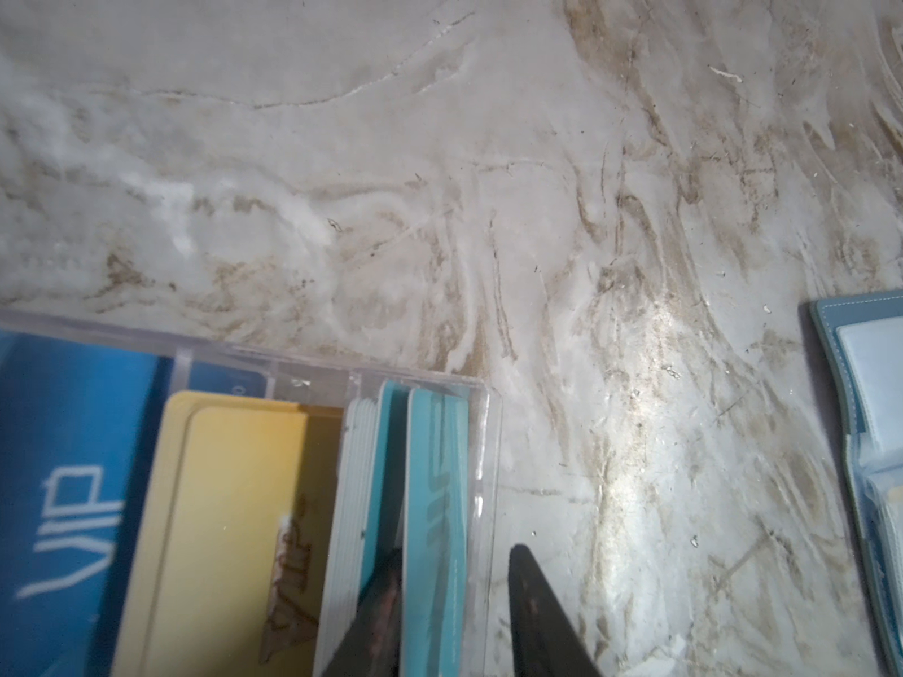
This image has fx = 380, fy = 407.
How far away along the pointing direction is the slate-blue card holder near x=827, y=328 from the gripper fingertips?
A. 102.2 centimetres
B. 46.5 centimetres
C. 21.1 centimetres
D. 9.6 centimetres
D

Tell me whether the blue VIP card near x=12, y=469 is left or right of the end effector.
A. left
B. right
A

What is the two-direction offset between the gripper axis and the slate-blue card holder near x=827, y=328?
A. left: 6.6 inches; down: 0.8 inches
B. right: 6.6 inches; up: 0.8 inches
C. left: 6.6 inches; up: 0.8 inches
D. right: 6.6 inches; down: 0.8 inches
B

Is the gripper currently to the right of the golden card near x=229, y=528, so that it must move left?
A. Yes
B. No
A

